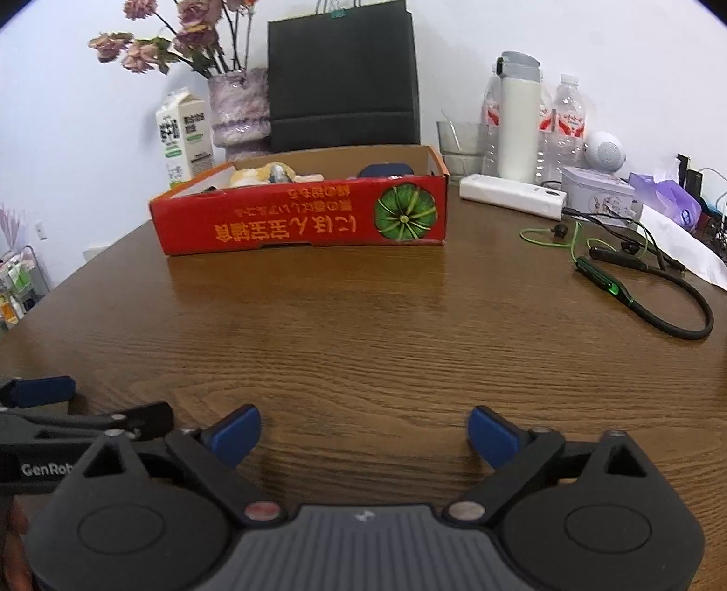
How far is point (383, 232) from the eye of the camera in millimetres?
331

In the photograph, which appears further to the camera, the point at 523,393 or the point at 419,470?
the point at 523,393

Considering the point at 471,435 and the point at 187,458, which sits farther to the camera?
the point at 471,435

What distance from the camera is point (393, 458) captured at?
0.15 meters

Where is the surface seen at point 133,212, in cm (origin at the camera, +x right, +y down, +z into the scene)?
(-70.6, -27.3, 87.9)

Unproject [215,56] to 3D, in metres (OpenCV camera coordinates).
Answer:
(-0.273, -0.452, 0.491)

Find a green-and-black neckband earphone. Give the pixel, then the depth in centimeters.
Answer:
[602, 279], 25.4 centimeters

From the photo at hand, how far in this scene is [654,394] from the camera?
15.4cm

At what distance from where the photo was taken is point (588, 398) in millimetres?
161

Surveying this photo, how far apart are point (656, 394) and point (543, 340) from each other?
0.293 ft

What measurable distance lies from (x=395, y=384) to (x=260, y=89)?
597 mm

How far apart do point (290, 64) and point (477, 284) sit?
499mm

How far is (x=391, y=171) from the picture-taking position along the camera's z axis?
1.374ft

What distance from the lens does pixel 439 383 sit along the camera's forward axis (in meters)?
0.18

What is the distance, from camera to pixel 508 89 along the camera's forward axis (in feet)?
1.35

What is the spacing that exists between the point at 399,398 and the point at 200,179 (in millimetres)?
430

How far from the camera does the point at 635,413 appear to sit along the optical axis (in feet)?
0.48

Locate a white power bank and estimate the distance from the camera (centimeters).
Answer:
[513, 195], 42.1 centimeters

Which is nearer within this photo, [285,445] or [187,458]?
[187,458]
